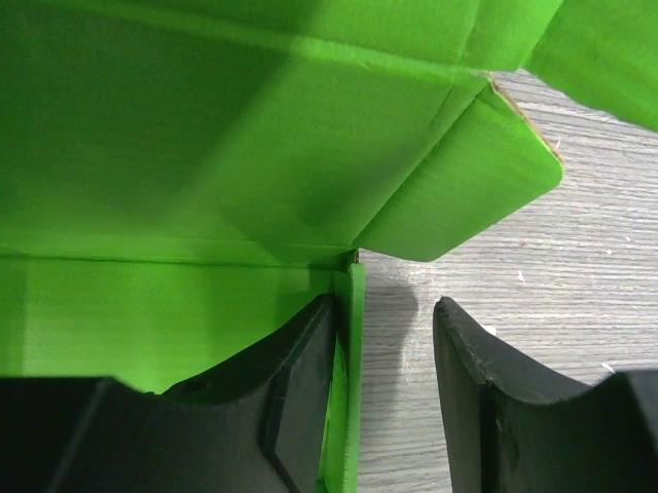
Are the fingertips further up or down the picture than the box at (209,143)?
In the picture, the fingertips appear further down.
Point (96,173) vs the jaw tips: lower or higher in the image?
Point (96,173) is higher in the image.
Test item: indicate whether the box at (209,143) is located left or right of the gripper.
The answer is left.
